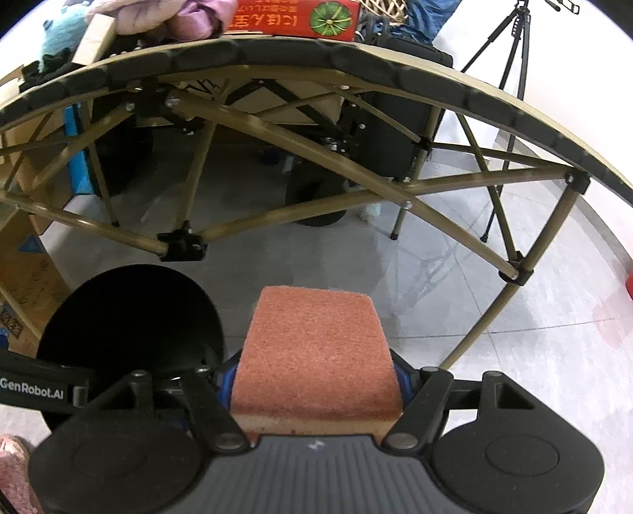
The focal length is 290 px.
Is it the case that the spot at pixel 427,430 lies farther from the camera than the spot at pixel 225,123? Answer yes or no.
Answer:
No
Locate the orange-pink sponge with one point.
Answer:
317,356
Find the black wheeled case and give the pixel.
Answer:
380,131
The bin or the spot at pixel 319,505: which one is farther away from the camera?
Answer:
The bin
Along the viewing direction, how far away is the spot at pixel 328,406?
Answer:
About 3.7 inches
